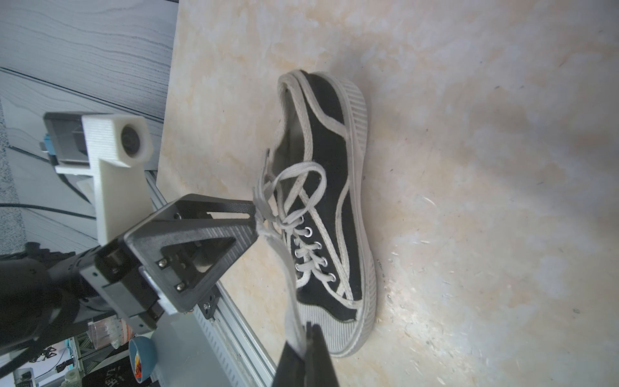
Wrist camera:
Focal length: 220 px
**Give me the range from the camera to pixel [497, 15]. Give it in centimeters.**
Approximately 14.4cm.

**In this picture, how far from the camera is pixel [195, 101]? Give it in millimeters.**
That's 386mm.

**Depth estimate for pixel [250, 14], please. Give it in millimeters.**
That's 284mm.

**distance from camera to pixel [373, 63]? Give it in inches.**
Its depth is about 7.6in.

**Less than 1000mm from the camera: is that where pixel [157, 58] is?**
Yes

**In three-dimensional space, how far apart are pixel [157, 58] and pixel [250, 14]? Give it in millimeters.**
Best guess: 314mm.

